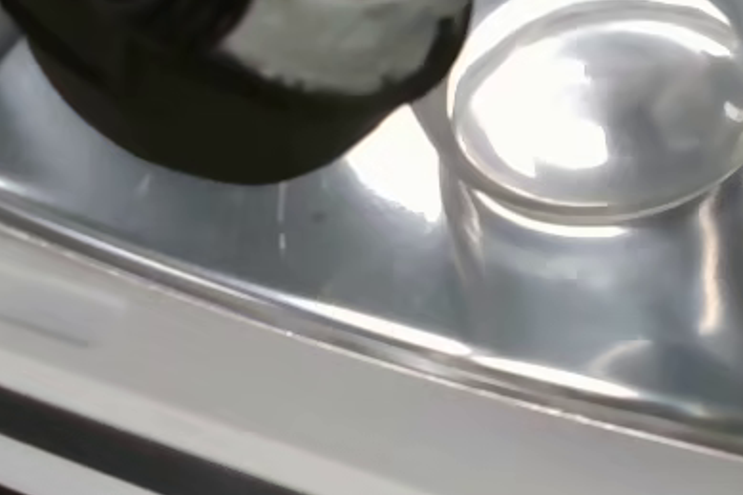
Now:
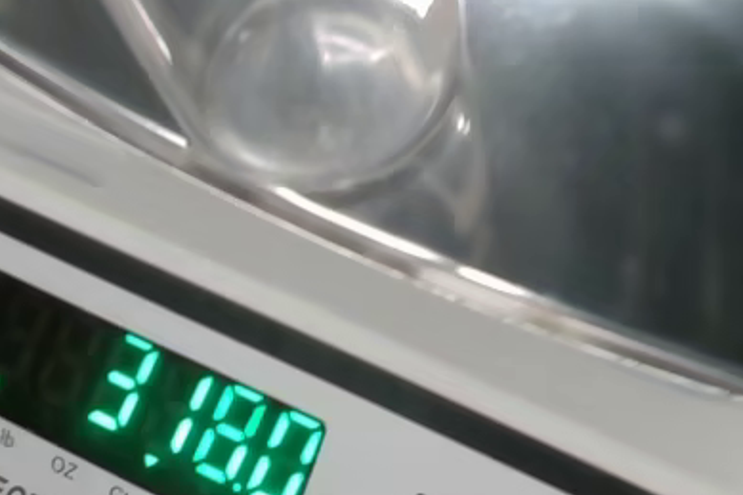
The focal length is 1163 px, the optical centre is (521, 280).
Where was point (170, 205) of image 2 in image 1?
[180, 362]
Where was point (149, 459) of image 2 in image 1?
out of view
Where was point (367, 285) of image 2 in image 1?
[440, 438]
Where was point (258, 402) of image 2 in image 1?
out of view
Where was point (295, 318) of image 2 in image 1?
[344, 494]
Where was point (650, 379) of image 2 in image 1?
out of view
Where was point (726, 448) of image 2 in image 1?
out of view
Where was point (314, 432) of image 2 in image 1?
out of view
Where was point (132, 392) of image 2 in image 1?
out of view
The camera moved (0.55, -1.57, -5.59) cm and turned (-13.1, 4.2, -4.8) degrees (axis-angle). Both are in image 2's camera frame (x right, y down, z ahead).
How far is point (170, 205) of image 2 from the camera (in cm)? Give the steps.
Match in image 1: (180, 362)
Lens distortion: small
Corrected for the turn = (180, 362) rotated by (13.1, -4.2, 4.8) degrees = (85, 59)
Parallax in y = 59 − 205 = -146 px
Pixels from centre = 59 − 280 = -221 px
Depth = (focal length × move down − pixels from centre × move ahead) ÷ parallax = (1163 × (-1.57) − (-221) × (-5.59)) ÷ (-146) = (-1825.91 − 1235.39) ÷ (-146) = -3061.3 ÷ (-146) = 21.0 cm
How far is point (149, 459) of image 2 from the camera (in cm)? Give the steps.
Match in image 1: out of view, so can't triangulate
Depth ≈ 21.2 cm
